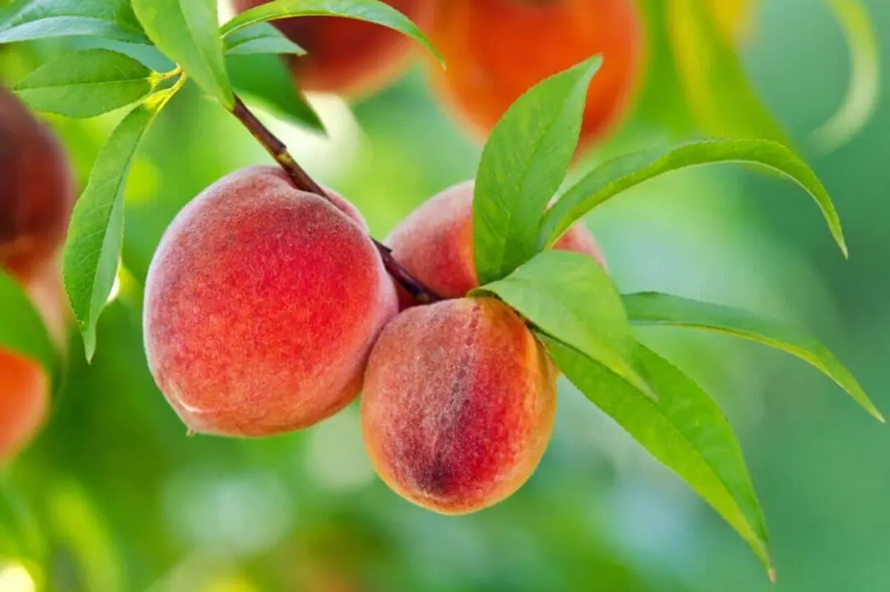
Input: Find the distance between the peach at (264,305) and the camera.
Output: 17.4 in
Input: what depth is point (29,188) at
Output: 24.1 in
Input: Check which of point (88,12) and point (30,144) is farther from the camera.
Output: Point (30,144)
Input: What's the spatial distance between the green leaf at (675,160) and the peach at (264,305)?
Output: 4.5 in
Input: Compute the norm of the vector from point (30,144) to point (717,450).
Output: 11.9 in
